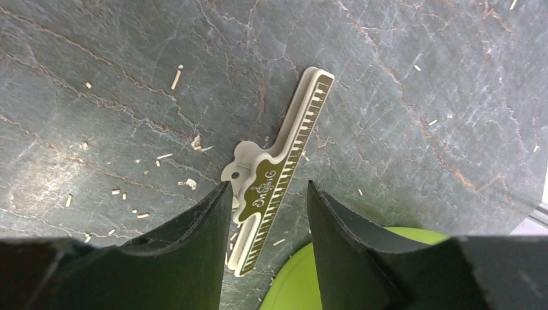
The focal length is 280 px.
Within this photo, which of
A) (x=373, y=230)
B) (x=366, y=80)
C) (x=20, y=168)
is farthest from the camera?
(x=366, y=80)

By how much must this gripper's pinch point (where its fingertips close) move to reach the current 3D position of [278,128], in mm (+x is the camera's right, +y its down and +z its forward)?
(5, -34, 20)

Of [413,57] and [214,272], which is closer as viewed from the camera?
[214,272]

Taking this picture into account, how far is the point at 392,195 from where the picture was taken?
25.9 cm

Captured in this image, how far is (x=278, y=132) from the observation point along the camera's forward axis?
6.73 inches

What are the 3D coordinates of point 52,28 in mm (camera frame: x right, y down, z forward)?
(-84, -48, 104)

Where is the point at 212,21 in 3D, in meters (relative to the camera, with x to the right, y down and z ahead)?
(-0.028, -0.062, 0.128)

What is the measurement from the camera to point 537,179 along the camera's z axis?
1.387ft

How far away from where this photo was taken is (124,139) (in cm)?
13.3

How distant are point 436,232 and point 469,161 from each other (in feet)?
0.295

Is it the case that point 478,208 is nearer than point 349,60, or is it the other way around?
point 349,60

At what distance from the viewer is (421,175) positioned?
26.6 cm

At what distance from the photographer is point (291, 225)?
0.213 meters

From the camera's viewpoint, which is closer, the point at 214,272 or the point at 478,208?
the point at 214,272

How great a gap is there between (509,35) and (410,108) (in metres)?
0.115

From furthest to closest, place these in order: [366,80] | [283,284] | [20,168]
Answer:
[283,284] > [366,80] > [20,168]

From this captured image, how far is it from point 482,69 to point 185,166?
25.6 centimetres

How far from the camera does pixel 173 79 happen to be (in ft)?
0.431

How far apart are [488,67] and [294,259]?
0.235 metres

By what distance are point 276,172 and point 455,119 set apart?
0.187m

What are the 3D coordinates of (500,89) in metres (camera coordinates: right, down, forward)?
(0.218, -0.064, 0.264)

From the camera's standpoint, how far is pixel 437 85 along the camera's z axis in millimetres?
220

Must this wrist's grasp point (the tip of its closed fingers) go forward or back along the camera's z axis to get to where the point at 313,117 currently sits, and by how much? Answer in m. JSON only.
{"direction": "forward", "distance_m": 0.029}

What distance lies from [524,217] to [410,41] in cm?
48.2

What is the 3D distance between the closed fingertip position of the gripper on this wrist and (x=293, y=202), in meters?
0.059

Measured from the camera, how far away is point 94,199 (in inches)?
5.45

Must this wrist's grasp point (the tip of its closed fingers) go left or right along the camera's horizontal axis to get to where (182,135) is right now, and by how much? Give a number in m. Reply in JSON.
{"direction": "left", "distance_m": 0.045}
